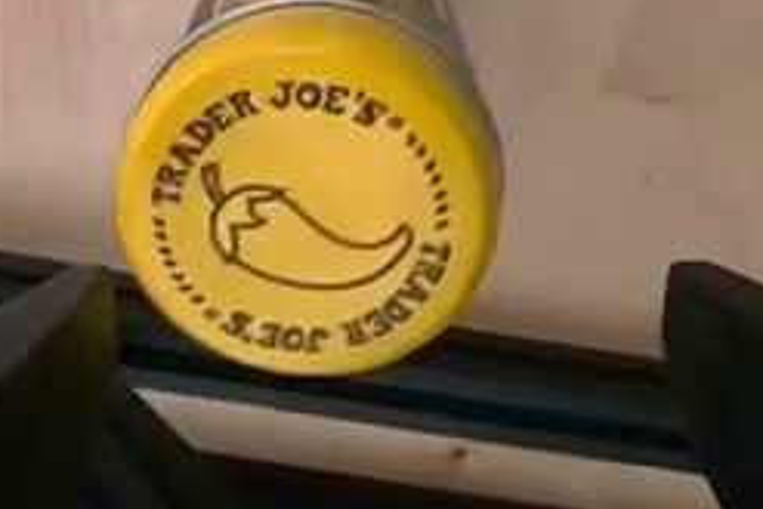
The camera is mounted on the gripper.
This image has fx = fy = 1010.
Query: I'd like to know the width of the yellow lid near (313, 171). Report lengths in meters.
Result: That'd be about 0.05 m.
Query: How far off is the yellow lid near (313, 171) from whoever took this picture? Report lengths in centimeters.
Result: Close to 12 cm.
